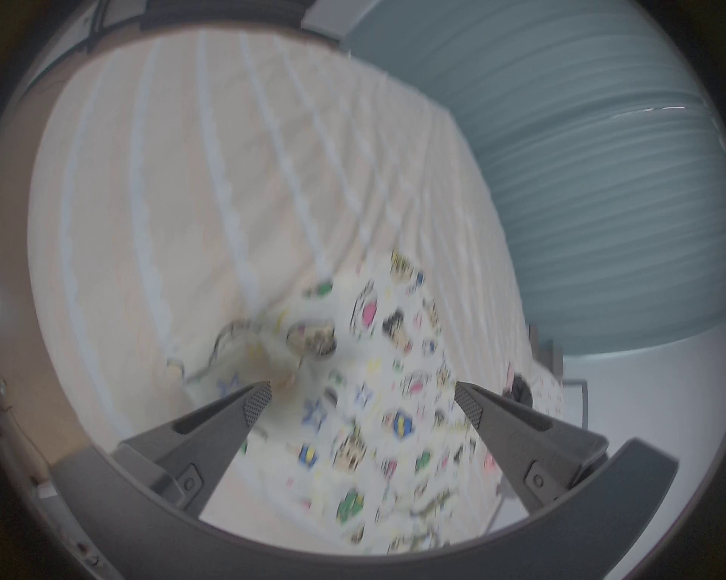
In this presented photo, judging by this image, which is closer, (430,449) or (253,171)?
(253,171)

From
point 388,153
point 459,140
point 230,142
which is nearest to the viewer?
point 230,142

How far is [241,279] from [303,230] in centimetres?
7.9

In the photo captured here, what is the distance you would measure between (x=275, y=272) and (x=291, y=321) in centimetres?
4.7

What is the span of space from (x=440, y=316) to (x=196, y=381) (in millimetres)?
345

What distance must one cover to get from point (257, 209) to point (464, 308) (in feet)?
1.39

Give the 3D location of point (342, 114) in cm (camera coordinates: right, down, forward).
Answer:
(-3.3, -29.2, 25.5)

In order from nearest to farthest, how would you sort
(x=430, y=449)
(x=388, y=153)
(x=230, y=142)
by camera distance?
1. (x=230, y=142)
2. (x=430, y=449)
3. (x=388, y=153)

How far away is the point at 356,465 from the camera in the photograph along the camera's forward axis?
17.8cm

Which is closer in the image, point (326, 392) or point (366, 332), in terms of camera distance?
point (326, 392)

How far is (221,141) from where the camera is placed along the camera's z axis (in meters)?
0.14

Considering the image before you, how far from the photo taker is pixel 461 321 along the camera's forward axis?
392 mm

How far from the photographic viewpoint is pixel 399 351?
0.821ft

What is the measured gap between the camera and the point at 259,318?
0.15m

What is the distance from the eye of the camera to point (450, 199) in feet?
1.52

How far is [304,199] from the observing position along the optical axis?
0.641 ft

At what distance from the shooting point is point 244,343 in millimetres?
131

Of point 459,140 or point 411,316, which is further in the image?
point 459,140

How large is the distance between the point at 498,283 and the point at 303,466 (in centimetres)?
79.4

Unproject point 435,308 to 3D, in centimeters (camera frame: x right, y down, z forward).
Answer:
(12.4, 3.0, 31.9)

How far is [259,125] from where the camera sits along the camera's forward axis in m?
0.17

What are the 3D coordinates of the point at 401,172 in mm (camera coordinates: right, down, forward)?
(72, -219, 326)

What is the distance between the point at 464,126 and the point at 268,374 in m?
1.59
